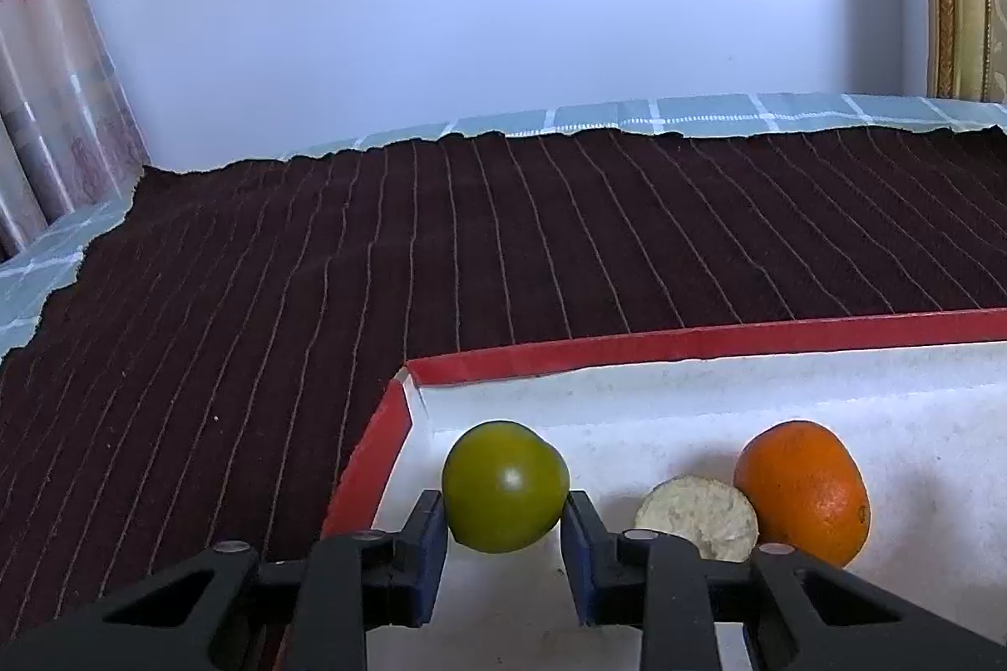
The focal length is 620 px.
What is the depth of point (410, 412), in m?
0.210
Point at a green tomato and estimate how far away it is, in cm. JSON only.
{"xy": [506, 484], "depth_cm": 13.7}
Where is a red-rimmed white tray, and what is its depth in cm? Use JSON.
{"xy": [959, 416], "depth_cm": 18.2}
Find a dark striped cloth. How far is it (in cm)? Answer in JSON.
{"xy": [187, 397], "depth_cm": 28.0}
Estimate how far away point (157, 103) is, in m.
0.886
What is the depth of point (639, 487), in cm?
19.4
